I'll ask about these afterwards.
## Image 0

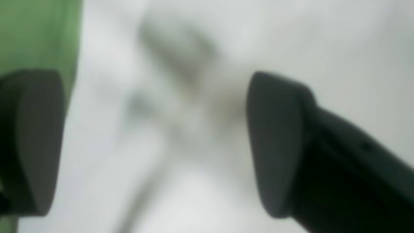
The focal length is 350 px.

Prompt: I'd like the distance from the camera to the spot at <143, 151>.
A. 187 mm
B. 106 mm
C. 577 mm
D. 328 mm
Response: A. 187 mm

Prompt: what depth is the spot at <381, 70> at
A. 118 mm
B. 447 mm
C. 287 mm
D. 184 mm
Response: D. 184 mm

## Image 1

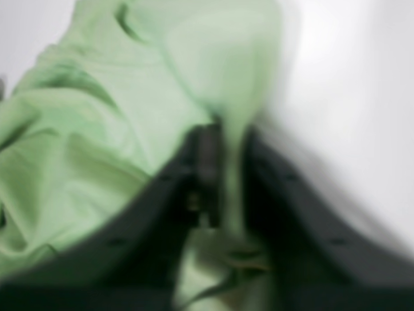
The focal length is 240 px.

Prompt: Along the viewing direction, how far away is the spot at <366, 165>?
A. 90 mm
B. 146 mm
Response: A. 90 mm

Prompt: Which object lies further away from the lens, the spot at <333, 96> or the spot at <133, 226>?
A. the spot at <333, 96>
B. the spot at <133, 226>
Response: A. the spot at <333, 96>

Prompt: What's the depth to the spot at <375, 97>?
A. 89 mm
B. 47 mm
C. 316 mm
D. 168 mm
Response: A. 89 mm

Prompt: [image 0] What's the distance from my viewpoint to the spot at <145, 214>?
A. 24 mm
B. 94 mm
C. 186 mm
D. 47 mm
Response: C. 186 mm

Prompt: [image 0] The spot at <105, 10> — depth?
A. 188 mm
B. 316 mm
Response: A. 188 mm

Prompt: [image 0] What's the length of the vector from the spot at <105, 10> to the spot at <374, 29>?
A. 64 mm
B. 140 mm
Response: B. 140 mm

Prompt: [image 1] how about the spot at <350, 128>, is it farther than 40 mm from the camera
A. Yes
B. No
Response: A. Yes

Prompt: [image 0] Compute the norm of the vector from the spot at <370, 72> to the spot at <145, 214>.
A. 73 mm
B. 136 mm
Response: B. 136 mm

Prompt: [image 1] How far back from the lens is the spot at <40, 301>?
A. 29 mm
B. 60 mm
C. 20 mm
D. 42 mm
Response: D. 42 mm

